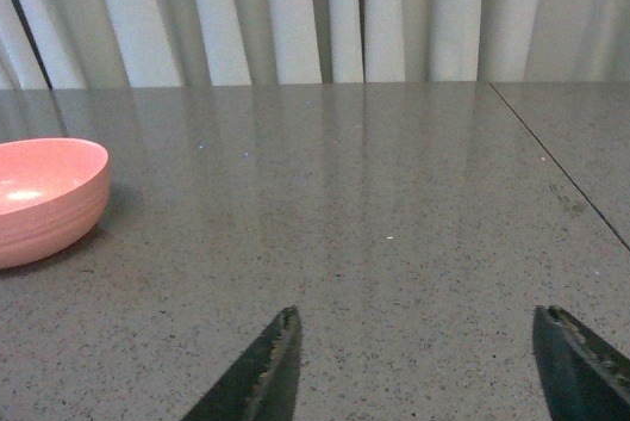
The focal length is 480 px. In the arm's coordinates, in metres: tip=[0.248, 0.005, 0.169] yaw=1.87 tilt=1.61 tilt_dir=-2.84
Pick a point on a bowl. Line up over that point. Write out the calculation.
Bowl: at (45, 186)
Spot straight below the gripper: below the image
Offset right in the image ≈ -0.273 m
Offset up in the image ≈ 0.273 m
Image right, in the arm's axes = (cos(yaw), sin(yaw)) = (cos(1.87), sin(1.87)) = (-0.295, 0.956)
Image up, in the arm's axes = (-sin(yaw), cos(yaw)) = (-0.956, -0.295)
Move = offset right × image right + offset up × image up = -0.273 × (-0.295, 0.956) + 0.273 × (-0.956, -0.295) = (-0.180, -0.342) m
Target = tip + move = (0.248, 0.005) + (-0.180, -0.342) = (0.068, -0.337) m
Length of the move = √((-0.180)² + (-0.342)²) = 0.386 m
Lined up before moving (within 0.02 m)? 0.386 ≥ 0.02, so no
